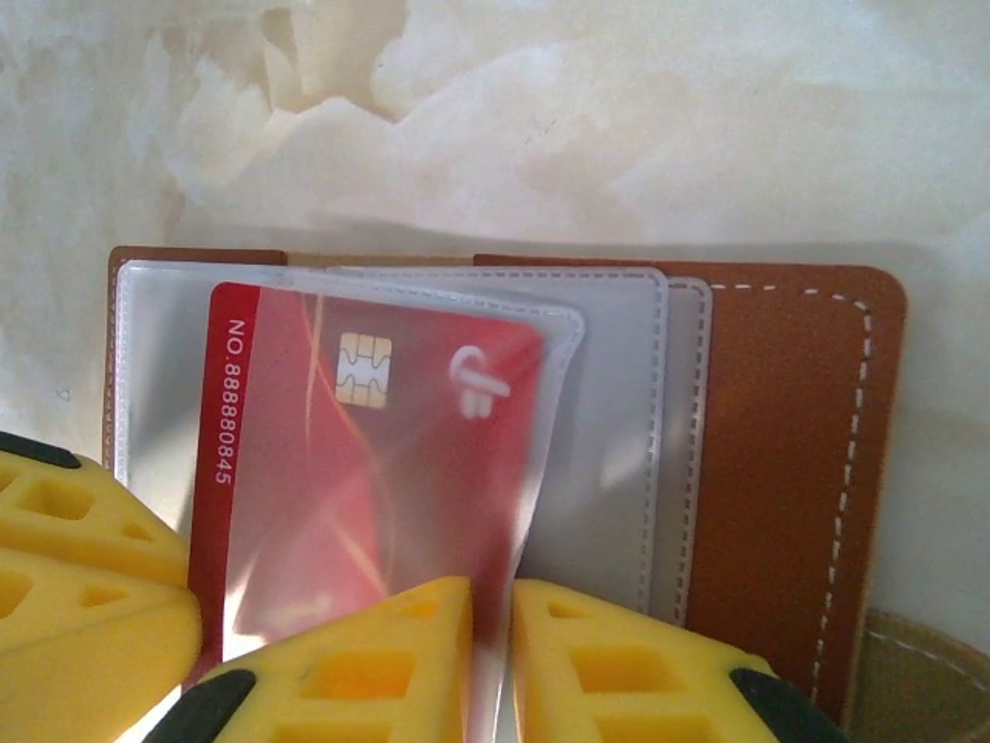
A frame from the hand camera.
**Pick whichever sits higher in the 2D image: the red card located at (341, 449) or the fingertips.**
The red card located at (341, 449) is higher in the 2D image.

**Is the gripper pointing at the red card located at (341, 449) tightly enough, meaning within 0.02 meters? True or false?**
false

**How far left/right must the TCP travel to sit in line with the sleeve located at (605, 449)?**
1.6 centimeters right.

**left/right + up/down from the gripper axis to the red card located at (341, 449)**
You'd move 2.5 centimeters left and 2.1 centimeters up.

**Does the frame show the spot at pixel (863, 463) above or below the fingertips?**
In the frame, the spot at pixel (863, 463) is above the fingertips.

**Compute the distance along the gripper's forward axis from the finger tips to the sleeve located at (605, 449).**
Approximately 0.7 centimeters.

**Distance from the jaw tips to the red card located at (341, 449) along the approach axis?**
Roughly 1.3 centimeters ahead of the tips.

